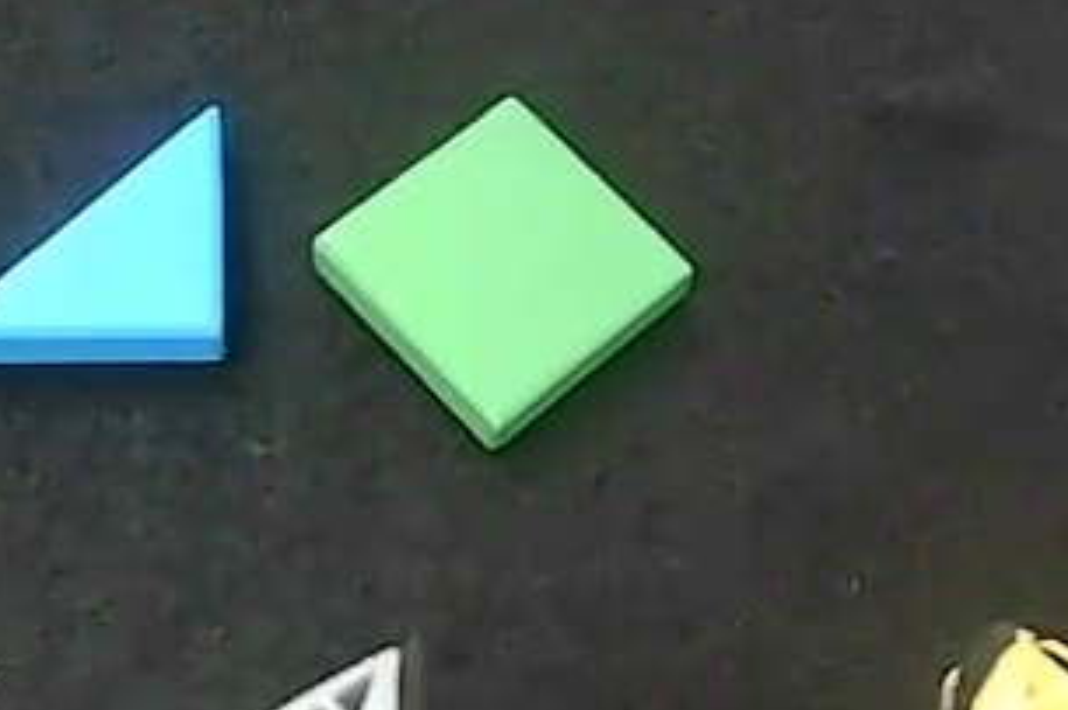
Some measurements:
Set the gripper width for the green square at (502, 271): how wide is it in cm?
3.5 cm
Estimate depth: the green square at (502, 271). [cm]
19.9 cm
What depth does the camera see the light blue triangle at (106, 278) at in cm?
19.4 cm
